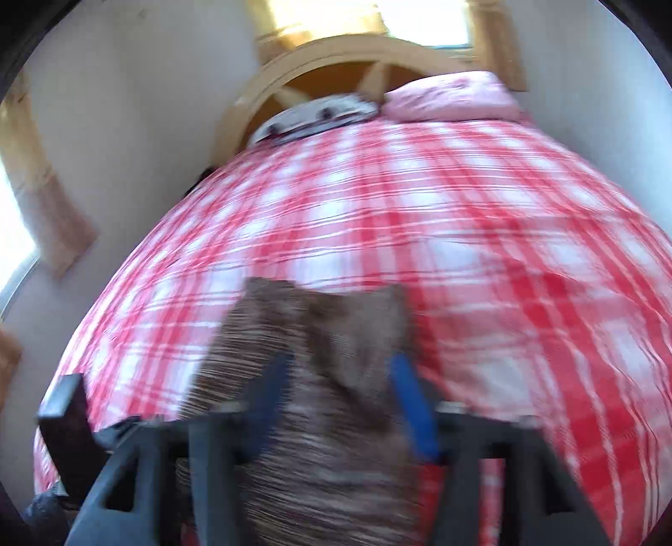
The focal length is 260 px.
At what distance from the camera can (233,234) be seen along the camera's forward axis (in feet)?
1.657

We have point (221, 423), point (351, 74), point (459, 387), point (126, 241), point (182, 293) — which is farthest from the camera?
point (126, 241)

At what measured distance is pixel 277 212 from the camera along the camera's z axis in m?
0.523

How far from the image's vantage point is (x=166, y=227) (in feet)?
2.616

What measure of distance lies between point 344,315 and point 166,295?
36.5 centimetres

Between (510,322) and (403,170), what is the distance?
41.1cm

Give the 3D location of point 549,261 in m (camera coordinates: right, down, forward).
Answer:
(0.253, -0.018, 0.232)

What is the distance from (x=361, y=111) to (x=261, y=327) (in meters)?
1.153

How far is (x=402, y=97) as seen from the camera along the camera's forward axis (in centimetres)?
89.6

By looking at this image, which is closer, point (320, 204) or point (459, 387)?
point (459, 387)

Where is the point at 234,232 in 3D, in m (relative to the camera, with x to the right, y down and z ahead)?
(-0.212, -0.087, 0.511)

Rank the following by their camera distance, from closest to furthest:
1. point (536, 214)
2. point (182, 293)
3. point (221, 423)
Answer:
point (221, 423)
point (536, 214)
point (182, 293)

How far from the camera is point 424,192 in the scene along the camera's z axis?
1.363 feet

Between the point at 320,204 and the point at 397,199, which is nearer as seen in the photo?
the point at 397,199

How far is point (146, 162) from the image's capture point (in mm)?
1466

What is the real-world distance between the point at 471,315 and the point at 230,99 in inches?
72.86

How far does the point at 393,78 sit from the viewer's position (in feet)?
3.703

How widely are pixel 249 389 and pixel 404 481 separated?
125mm

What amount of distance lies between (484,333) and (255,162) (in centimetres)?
111.8

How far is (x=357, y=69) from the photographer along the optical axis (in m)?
1.125

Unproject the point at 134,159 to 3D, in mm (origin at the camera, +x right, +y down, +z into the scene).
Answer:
(-1487, -867, 1347)

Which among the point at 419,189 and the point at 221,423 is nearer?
the point at 221,423

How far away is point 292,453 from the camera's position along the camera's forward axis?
0.492 feet
